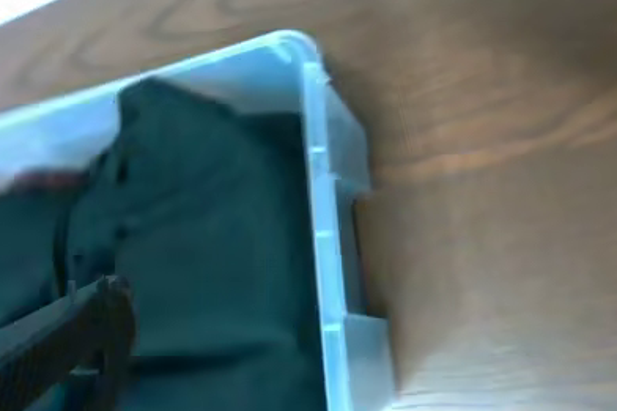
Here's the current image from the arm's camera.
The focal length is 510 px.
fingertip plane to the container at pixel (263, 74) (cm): 27.1
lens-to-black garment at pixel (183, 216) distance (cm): 32.4
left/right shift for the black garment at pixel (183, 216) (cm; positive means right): -13.1
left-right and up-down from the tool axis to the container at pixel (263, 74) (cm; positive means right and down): -8.9, 4.0
